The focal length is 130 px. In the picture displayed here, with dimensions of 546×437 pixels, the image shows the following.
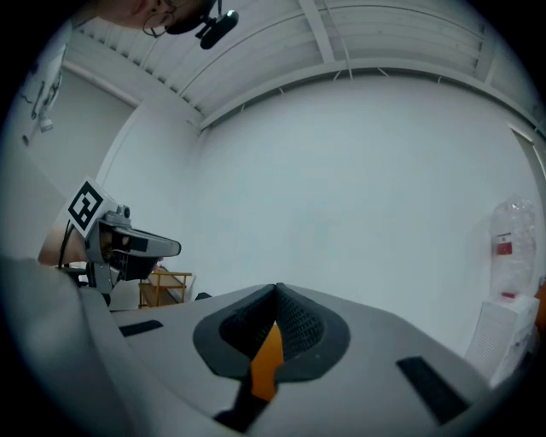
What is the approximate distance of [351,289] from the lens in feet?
1.751

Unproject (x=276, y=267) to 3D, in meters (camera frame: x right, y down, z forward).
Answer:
(0.018, 0.287, 0.743)

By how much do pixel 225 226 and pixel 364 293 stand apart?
1.030m

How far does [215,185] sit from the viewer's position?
125.6 cm

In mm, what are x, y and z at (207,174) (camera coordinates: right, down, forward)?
(-785, -533, 1400)

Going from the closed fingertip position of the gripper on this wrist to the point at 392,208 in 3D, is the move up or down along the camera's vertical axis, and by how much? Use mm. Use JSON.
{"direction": "up", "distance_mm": 108}

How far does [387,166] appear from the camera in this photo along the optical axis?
22.85 inches

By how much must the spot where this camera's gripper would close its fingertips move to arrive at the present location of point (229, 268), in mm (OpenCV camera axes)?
(-317, 311, 792)

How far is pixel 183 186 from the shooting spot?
5.264 feet

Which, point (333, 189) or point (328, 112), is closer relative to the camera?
point (333, 189)

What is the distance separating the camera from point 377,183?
594 mm

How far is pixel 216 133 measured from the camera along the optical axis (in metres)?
1.663

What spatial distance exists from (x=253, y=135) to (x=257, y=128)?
0.335 feet

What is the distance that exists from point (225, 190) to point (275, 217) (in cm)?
61.4

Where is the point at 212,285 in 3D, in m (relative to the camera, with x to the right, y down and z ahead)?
(-0.508, 0.545, 0.940)

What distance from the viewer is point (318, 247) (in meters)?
0.665

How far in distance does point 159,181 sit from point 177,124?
0.972 meters

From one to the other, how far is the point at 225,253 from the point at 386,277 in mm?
1034

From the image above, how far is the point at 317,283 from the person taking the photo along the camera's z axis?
0.616 meters

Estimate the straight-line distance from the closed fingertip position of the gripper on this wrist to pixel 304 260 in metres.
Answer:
0.625

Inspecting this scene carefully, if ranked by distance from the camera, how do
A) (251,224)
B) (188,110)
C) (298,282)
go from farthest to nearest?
(188,110), (251,224), (298,282)

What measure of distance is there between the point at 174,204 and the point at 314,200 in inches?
69.31

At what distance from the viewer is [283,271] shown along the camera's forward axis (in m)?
0.717

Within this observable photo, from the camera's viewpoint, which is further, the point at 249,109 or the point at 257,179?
the point at 249,109

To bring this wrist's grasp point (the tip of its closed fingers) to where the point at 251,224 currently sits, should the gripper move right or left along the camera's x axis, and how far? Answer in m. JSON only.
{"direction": "left", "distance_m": 0.153}

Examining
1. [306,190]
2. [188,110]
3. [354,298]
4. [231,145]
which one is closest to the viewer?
[354,298]
